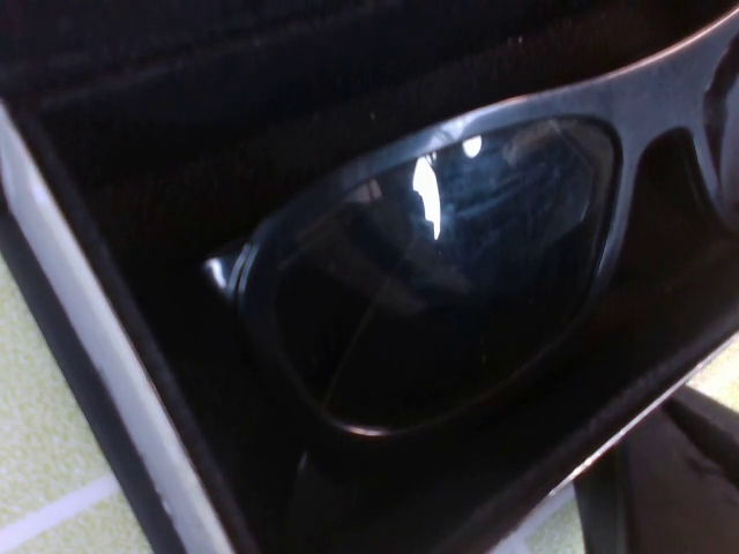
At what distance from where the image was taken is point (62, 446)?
0.10m

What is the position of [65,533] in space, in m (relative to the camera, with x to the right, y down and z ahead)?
(-0.040, 0.033, 0.094)

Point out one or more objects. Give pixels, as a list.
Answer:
- case wall (94, 382)

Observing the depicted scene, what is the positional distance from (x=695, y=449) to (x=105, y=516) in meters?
0.08

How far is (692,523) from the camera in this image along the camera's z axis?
0.07 m

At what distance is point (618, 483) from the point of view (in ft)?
0.27

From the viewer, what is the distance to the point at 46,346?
9.7cm

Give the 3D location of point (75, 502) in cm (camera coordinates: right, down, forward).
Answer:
(-3.9, 2.9, 9.5)

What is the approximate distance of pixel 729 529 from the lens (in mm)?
71

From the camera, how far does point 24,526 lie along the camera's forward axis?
0.09 meters

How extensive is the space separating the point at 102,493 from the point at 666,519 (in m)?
0.07

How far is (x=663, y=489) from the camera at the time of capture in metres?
0.08

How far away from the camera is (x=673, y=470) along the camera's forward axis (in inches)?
3.28

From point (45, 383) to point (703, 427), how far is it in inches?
3.52
